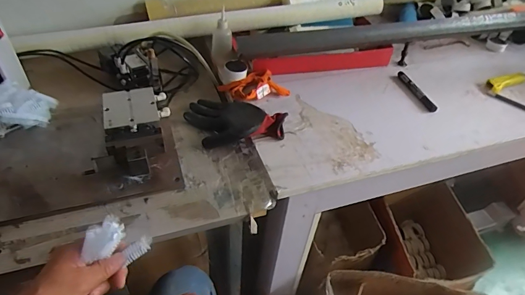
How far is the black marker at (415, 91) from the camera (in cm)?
82.2
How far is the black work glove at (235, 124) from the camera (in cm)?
70.5
